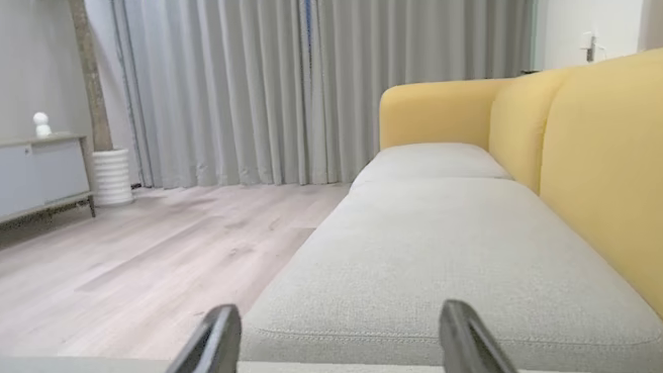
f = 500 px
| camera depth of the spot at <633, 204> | 0.8 m |
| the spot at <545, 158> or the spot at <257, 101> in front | the spot at <545, 158> |
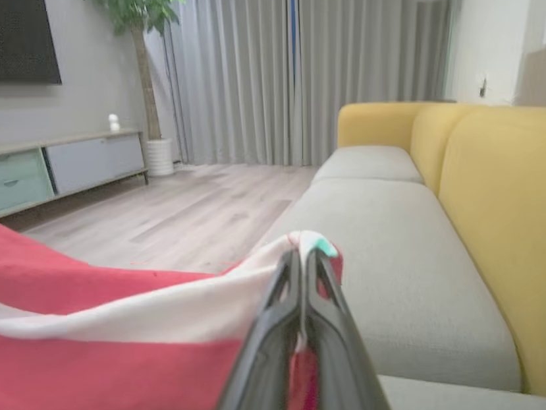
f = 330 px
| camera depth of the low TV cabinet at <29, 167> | 2.1 m |
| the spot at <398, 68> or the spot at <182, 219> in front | the spot at <182, 219> |
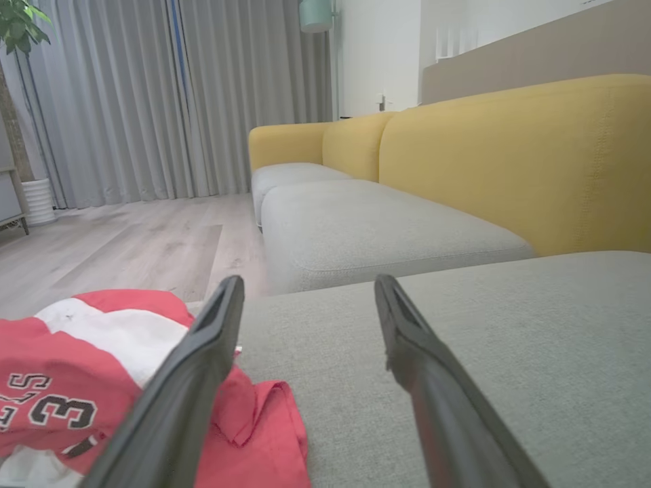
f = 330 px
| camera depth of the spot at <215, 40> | 3.2 m |
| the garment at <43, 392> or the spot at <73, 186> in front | the garment at <43, 392> |
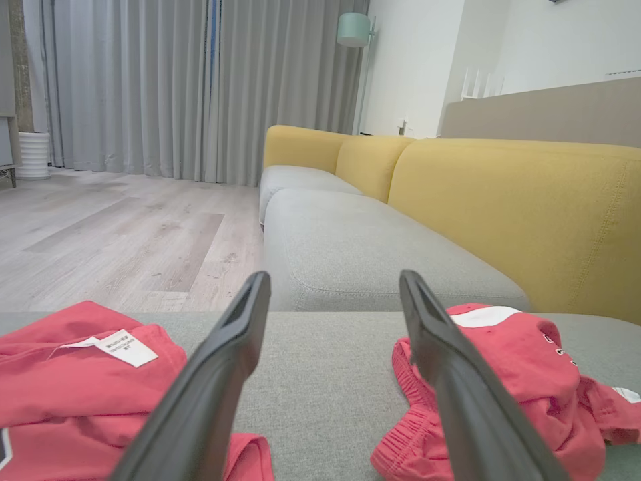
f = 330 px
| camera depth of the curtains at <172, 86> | 3.2 m |
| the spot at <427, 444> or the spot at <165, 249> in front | the spot at <427, 444> |
